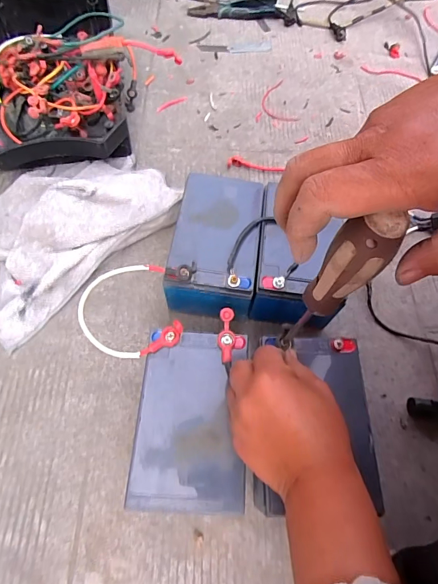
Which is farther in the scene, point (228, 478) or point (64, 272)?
point (64, 272)

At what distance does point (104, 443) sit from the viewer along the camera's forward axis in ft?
1.45

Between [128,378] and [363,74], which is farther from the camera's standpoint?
[363,74]

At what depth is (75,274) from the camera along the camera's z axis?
49.8 cm

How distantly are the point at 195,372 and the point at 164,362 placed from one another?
0.03 metres

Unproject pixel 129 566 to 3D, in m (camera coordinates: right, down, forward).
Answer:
(-0.085, 0.259, 0.402)

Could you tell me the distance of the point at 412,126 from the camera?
166 millimetres

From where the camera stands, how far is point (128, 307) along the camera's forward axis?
50.1 centimetres

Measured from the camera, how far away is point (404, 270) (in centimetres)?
19.7

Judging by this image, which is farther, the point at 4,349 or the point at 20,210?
the point at 20,210

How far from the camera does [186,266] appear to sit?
413mm

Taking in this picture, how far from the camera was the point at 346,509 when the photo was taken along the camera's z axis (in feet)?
0.81

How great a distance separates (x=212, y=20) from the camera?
73.1 centimetres

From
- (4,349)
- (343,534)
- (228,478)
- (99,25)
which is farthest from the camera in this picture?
(99,25)

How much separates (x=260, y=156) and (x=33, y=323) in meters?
0.41

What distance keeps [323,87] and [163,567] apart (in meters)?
0.74

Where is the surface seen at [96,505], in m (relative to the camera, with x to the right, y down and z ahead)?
(-0.124, 0.213, 0.420)

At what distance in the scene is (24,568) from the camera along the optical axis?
0.40 meters

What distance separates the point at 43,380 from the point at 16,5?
640 millimetres

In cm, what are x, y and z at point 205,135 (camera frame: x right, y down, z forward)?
(-2.3, -26.7, 61.8)

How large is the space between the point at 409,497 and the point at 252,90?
0.65 metres

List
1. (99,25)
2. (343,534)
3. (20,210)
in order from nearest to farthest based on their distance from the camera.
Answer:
(343,534), (20,210), (99,25)

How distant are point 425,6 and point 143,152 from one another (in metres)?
0.73
